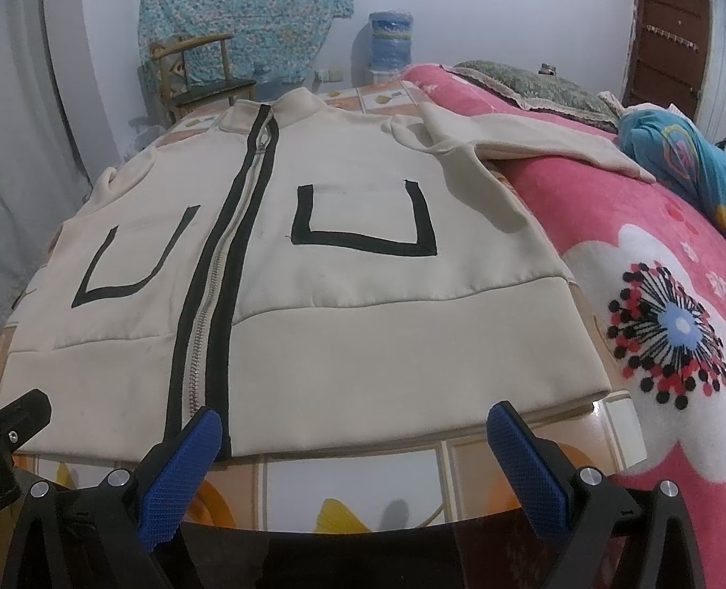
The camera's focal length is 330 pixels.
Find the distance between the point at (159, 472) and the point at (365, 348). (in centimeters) 13.3 cm
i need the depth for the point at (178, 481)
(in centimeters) 6.9 cm
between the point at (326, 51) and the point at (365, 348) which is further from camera the point at (326, 51)
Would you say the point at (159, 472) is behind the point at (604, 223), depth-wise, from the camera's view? no
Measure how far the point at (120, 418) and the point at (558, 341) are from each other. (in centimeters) 26.5 cm
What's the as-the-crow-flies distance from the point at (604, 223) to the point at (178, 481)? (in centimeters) 35.0 cm
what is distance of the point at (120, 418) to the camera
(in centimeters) 15.0 cm
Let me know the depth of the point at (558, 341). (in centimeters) 16.4 cm
